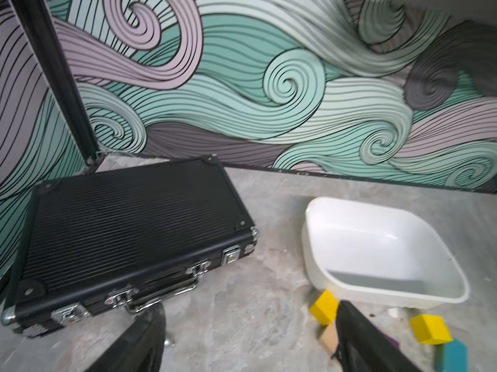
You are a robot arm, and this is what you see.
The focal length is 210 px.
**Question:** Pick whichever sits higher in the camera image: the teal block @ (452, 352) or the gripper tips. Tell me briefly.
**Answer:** In the camera image, the gripper tips appear higher than the teal block @ (452, 352).

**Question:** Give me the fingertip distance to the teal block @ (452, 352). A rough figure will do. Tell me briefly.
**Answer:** 39 cm away.

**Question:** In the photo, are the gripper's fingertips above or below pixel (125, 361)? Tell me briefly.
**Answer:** In the photo, the gripper's fingertips are above pixel (125, 361).

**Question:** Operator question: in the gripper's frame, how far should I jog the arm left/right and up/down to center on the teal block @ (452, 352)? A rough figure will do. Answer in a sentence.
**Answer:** It's 29 cm right and 24 cm down.

